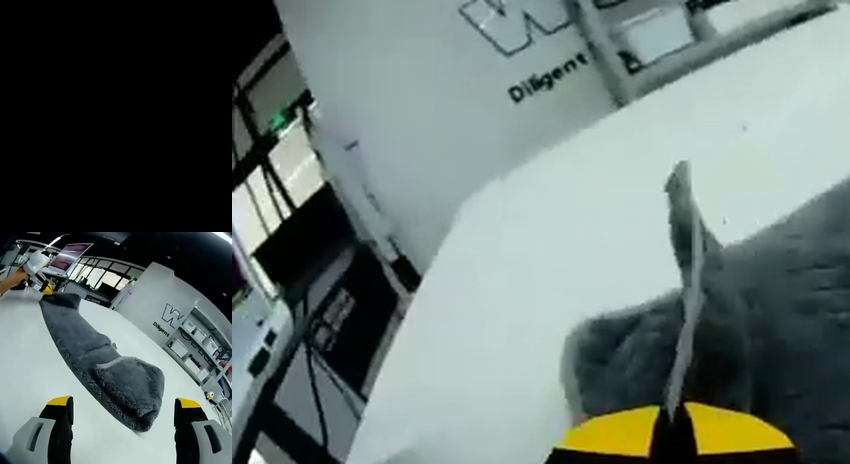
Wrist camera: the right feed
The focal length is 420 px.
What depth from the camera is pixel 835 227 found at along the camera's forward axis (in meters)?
0.195

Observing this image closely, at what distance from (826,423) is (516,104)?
262.7 centimetres

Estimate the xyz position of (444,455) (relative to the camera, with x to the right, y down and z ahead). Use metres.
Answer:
(-0.072, 0.141, 0.244)

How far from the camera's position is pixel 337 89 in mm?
2369

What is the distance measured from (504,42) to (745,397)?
2653 millimetres

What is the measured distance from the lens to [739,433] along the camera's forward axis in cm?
8.4

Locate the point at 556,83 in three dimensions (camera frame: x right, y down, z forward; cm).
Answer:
(6.0, -92.0, 255.1)

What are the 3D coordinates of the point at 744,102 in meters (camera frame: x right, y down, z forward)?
(0.276, -0.185, 0.519)

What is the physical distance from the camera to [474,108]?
255.5 cm

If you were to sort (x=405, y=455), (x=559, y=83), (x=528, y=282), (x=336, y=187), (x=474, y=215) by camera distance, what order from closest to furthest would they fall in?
1. (x=405, y=455)
2. (x=528, y=282)
3. (x=474, y=215)
4. (x=336, y=187)
5. (x=559, y=83)

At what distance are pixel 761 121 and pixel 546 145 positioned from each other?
2299mm

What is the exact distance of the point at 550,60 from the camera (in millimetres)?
2506

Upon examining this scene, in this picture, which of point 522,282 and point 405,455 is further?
point 522,282

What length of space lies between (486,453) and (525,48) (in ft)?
8.481

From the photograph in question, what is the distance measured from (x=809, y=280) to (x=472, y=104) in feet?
8.432

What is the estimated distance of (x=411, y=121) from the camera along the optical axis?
8.208ft

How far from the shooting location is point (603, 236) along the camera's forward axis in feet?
1.273

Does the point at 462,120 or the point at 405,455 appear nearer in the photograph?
the point at 405,455

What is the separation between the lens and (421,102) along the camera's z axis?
8.167ft

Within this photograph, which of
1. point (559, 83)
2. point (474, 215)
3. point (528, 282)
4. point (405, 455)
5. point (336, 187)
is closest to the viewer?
point (405, 455)

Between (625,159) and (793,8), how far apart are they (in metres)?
2.170

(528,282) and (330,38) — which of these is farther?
(330,38)

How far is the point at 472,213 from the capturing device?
872mm
